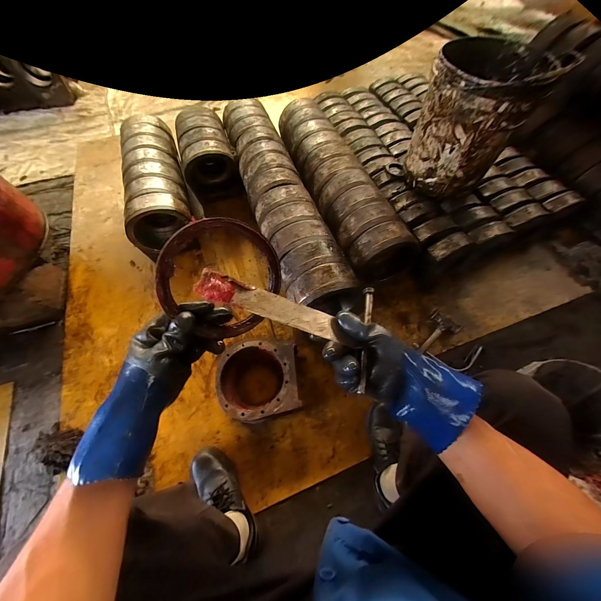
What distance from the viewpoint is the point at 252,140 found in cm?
100.1

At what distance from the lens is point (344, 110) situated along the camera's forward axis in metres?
1.165

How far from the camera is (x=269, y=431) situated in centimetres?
73.9

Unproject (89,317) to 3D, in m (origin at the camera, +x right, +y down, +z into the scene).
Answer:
(-0.744, 0.061, 0.902)

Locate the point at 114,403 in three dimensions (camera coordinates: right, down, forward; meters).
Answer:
(-0.200, 0.110, 0.275)

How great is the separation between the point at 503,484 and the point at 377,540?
0.708ft

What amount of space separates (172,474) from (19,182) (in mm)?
1547

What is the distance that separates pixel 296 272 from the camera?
75.2 centimetres

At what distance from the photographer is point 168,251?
295 mm

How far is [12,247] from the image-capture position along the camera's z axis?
0.743 m

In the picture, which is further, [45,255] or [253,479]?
[45,255]

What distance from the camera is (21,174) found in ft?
4.124

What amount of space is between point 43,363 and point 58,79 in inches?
68.58

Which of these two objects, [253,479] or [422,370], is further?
[253,479]

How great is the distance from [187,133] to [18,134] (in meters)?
1.191

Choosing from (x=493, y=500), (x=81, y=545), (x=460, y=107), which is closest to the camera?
(x=81, y=545)

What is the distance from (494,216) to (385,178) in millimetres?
392

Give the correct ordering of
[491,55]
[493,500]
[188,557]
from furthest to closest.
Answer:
[491,55] → [188,557] → [493,500]

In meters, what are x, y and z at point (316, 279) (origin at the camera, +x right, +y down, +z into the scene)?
(0.044, -0.059, 0.707)

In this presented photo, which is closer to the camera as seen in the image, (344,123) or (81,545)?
(81,545)

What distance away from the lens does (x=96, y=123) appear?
1.473 m

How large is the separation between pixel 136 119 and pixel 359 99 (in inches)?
39.30

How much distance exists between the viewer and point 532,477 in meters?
0.270
